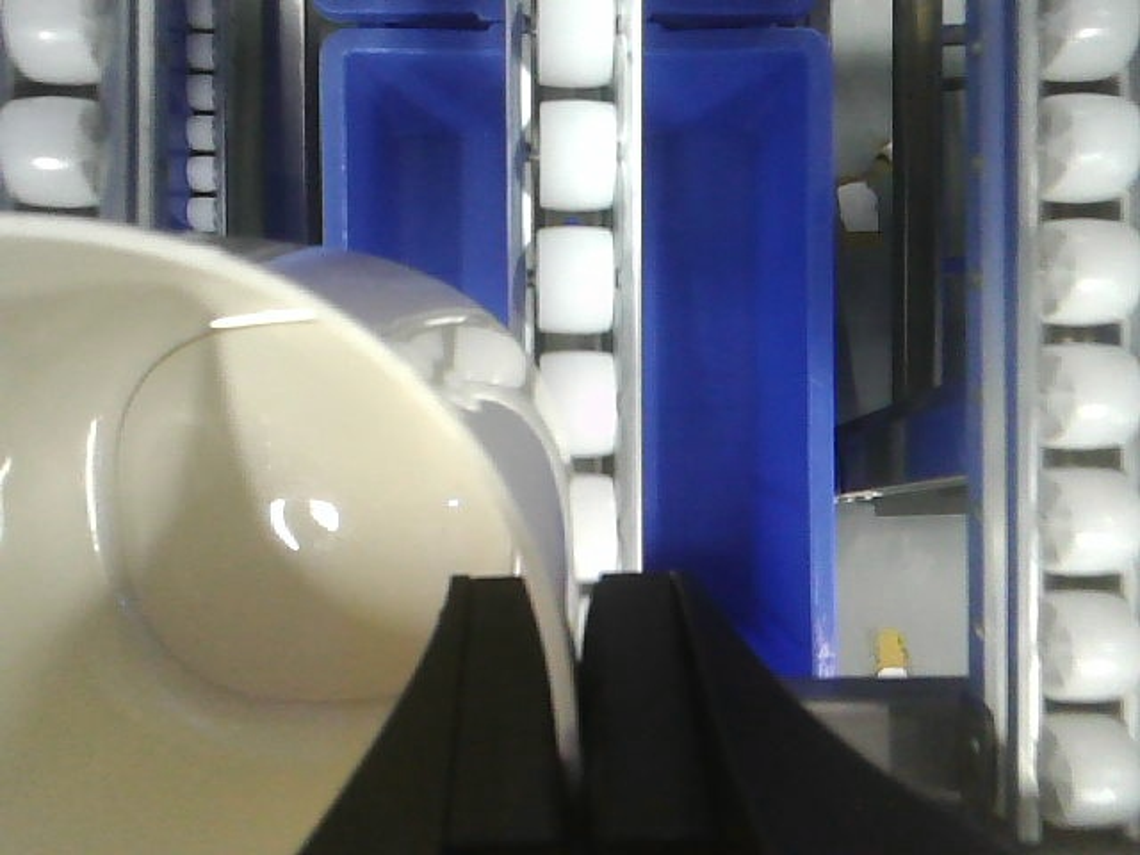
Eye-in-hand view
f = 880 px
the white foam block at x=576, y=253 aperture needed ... 21 mm.
